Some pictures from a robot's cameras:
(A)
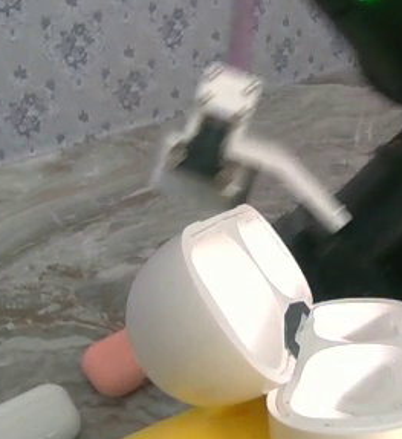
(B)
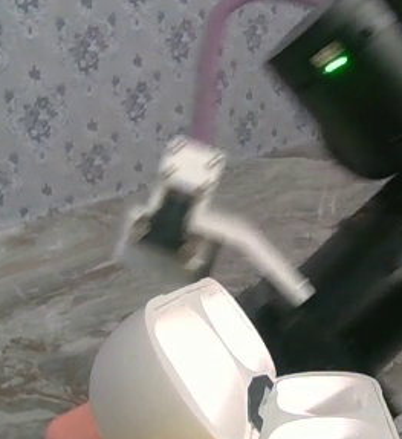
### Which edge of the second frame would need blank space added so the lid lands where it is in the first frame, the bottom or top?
bottom

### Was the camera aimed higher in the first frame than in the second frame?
no

